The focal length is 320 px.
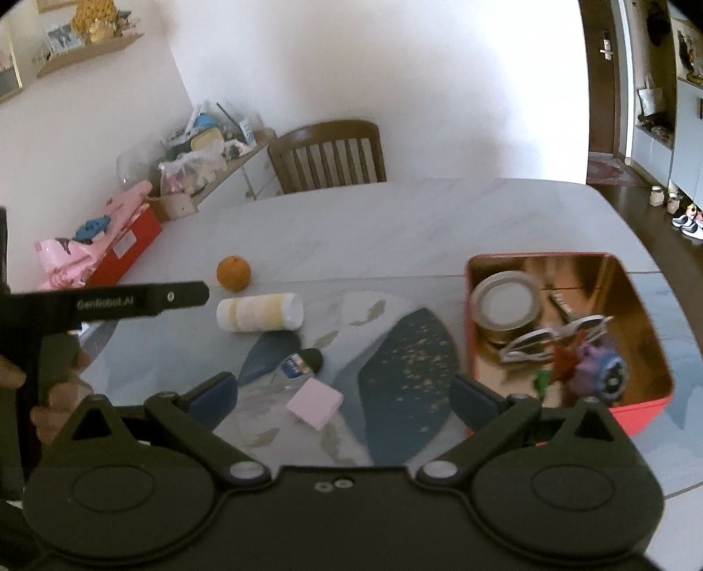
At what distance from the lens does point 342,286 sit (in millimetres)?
433

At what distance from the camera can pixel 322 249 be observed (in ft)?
1.676

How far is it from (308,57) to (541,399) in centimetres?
125.9

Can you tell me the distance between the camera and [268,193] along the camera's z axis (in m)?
1.193

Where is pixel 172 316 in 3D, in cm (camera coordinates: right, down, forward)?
(-28.4, 2.6, 49.0)

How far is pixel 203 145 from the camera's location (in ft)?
3.265

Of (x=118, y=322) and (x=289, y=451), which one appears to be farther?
(x=118, y=322)

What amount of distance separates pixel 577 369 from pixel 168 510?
0.286 meters

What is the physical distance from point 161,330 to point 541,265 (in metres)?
0.537

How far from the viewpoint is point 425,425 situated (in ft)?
0.875

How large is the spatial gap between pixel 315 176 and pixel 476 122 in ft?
2.204

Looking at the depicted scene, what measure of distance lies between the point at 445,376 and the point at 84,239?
0.763 meters

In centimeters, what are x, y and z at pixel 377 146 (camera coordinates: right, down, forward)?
(12.0, -54.7, 107.0)

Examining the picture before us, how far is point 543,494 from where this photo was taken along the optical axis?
0.043m

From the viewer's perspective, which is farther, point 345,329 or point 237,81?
point 237,81

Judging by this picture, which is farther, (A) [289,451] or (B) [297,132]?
(B) [297,132]

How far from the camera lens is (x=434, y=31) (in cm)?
80.3

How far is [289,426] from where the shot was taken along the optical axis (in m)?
0.300

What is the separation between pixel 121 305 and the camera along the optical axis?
0.490 ft

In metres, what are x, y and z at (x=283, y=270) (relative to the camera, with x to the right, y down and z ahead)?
(-0.092, -0.046, 0.494)

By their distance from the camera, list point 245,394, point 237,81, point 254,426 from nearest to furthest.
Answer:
point 254,426
point 245,394
point 237,81

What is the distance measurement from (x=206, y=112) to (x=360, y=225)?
43.19 inches

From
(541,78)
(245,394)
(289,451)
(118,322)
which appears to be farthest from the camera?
(541,78)
